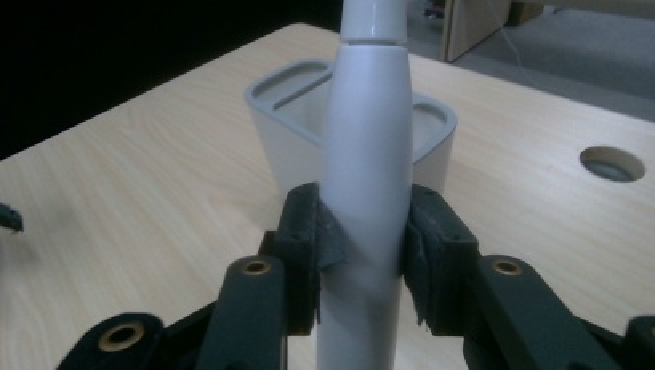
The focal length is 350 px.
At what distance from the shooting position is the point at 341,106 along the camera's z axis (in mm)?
83

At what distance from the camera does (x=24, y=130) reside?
630mm

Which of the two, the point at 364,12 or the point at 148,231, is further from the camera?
the point at 148,231

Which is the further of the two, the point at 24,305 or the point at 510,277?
the point at 24,305

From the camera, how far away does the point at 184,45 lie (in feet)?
2.860

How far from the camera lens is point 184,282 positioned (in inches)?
11.14

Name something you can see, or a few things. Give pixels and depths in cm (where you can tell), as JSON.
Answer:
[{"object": "small grey holder box", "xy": [289, 116]}, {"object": "long white electric toothbrush", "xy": [365, 188], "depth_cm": 8.4}]

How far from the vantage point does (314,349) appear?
23.4 cm

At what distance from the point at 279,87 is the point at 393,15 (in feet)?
0.690

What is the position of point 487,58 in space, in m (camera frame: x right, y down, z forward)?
(0.802, -0.633, 1.736)

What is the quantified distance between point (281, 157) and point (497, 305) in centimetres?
22.2

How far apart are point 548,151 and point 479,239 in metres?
0.135

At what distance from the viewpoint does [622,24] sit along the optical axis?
5.915 feet

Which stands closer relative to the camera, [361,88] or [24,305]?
[361,88]

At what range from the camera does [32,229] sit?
0.347m

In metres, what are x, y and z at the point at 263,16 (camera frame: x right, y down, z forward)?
(-0.192, -0.506, 1.047)

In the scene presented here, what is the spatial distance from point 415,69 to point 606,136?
0.767 ft

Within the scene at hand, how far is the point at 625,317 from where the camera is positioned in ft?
0.737
